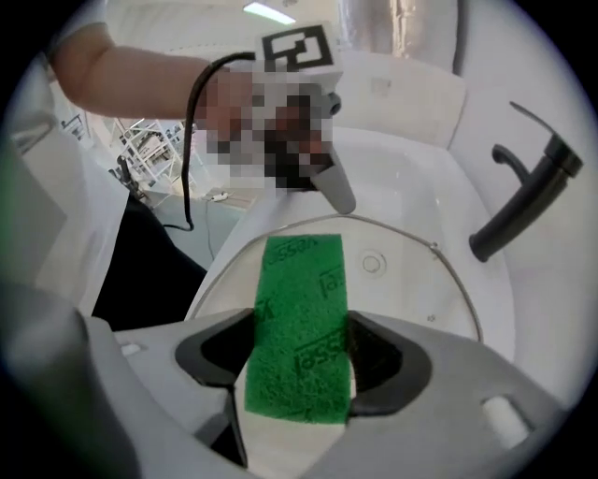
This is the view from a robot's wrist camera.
When you look at this picture and think about how far things are from the camera, which would you say is nearer, point (208, 192) or point (357, 252)?
Answer:
Looking at point (208, 192) and point (357, 252), the camera sits closer to point (357, 252).
Between point (304, 289) and point (338, 337), what's the distance?
Answer:
The real-world distance between point (304, 289) and point (338, 337) is approximately 4.5 cm.
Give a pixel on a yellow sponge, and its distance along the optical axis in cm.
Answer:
The camera can't see the yellow sponge from here.
More than 20 cm between the camera and the green scouring sponge at (302, 282)? Return a boolean.
Answer:
false
